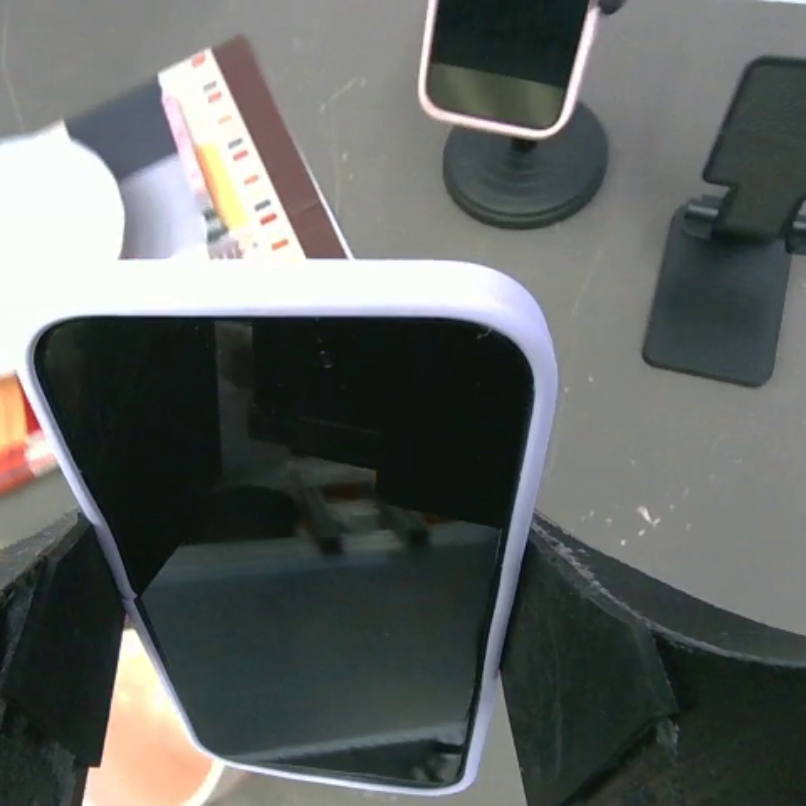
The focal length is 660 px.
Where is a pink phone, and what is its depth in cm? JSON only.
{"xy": [502, 68], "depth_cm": 30.6}
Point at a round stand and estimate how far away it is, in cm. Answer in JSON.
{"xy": [509, 183], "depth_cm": 44.6}
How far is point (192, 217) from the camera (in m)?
0.51
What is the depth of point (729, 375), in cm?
38.4
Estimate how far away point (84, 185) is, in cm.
50.8
